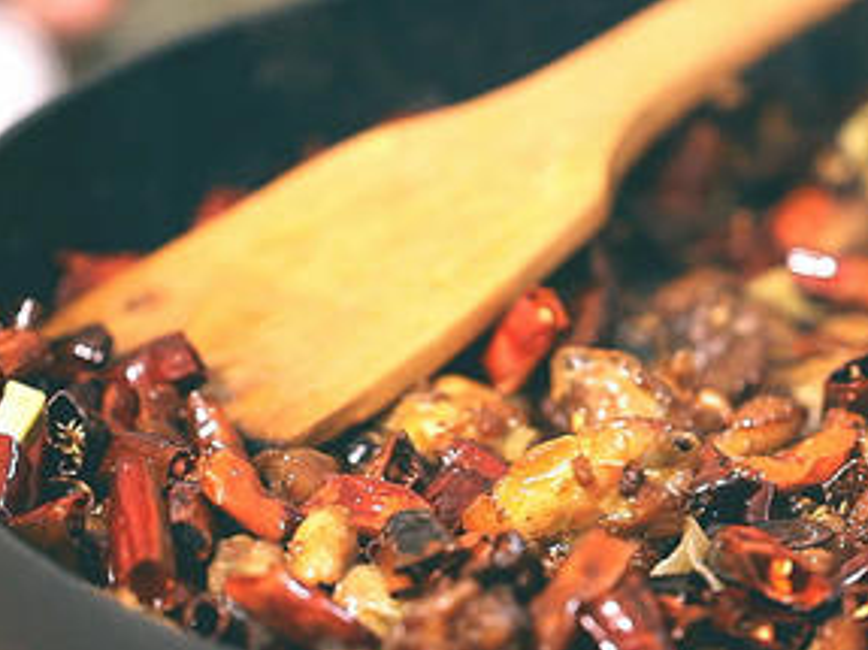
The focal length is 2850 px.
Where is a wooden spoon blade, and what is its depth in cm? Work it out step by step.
Position in the image: (355, 267)
Edges: (46, 328), (603, 170)
Size in pixels = √((603 - 46)² + (328 - 170)²) = 579 px
Real size ≈ 9.8 cm
Distance = focal length · real size / size in pixels = 2850 · 9.8 / 579 = 48.2 cm
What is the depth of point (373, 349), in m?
0.47
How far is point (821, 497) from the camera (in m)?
0.44
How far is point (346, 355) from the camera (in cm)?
46.5
